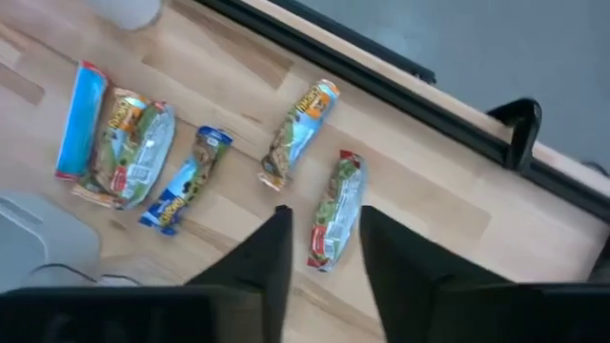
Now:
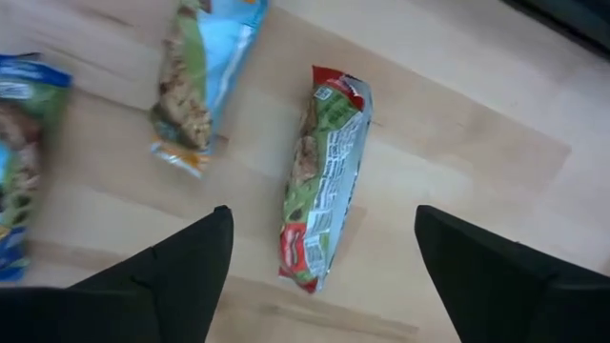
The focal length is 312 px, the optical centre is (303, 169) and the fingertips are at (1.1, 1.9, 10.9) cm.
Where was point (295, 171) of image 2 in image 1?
[325, 196]
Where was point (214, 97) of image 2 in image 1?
[292, 157]
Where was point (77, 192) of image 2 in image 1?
[214, 195]
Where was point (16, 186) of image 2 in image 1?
[196, 182]
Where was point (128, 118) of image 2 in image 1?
[249, 162]
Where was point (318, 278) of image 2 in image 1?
[328, 261]
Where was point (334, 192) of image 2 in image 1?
[344, 215]
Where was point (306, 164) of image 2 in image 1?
[330, 193]
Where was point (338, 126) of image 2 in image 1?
[348, 175]
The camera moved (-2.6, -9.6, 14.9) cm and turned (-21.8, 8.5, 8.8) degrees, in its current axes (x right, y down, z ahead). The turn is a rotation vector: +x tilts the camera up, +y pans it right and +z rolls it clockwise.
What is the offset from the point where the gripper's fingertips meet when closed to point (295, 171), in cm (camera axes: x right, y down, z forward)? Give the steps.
In image 1: (325, 196)
Lens distortion: small
With the camera's turn undone = (325, 196) rotated by (21.8, -8.5, -8.8) degrees = (273, 75)
Disparity in y = 75 − 171 = -96 px
Pixels from centre = 75 − 169 = -94 px
Depth = (focal length × move down − pixels from centre × move ahead) ÷ disparity = (312 × (-9.6) − (-94) × 14.9) ÷ (-96) = (-2995.2 − (-1400.6)) ÷ (-96) = -1594.6 ÷ (-96) = 16.6 cm
Right of the camera = (x − centre x) × depth ÷ focal length = (295 − 303) × 16.6 ÷ 312 = -0.4 cm
Down from the camera = (y − centre y) × depth ÷ focal length = (171 − 169) × 16.6 ÷ 312 = 0.1 cm
From the fingertips = (right, down, depth) − fingertips = (-0.4, 0.1, 16.6) − (1.1, 1.9, 10.9) = (-1.5, -1.8, 5.7) cm
Would closing now pinch that exact spot? no
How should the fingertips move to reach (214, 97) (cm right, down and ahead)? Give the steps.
In image 1: (292, 157)
Lens distortion: small
With the camera's turn undone = (292, 157) rotated by (21.8, -8.5, -8.8) degrees = (230, 35)
Disparity in y = 35 − 97 = -62 px
Pixels from centre = 35 − 169 = -134 px
Depth = (focal length × move down − pixels from centre × move ahead) ÷ disparity = (312 × (-9.6) − (-134) × 14.9) ÷ (-62) = (-2995.2 − (-1996.6)) ÷ (-62) = -998.6 ÷ (-62) = 16.1 cm
Right of the camera = (x − centre x) × depth ÷ focal length = (214 − 303) × 16.1 ÷ 312 = -4.6 cm
Down from the camera = (y − centre y) × depth ÷ focal length = (97 − 169) × 16.1 ÷ 312 = -3.7 cm
From the fingertips = (right, down, depth) − fingertips = (-4.6, -3.7, 16.1) − (1.1, 1.9, 10.9) = (-5.7, -5.6, 5.2) cm
Would closing now pinch that exact spot? no
